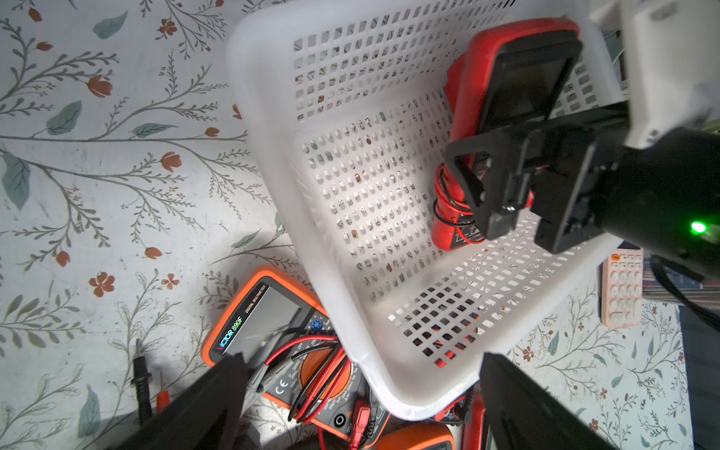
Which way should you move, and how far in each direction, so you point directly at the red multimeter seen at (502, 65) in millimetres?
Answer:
Adjust 87 mm to the right and 100 mm up.
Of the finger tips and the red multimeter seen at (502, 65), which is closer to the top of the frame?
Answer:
The red multimeter seen at (502, 65) is closer to the top edge than the finger tips.
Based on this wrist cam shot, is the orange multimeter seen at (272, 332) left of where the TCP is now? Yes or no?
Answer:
yes
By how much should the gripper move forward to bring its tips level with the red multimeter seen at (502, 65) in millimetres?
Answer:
That'd be 116 mm.
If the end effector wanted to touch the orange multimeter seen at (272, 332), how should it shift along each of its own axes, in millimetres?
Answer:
Using the gripper's own axes, the move from the fingertips to the orange multimeter seen at (272, 332) is 69 mm to the left, 72 mm down and 80 mm forward.
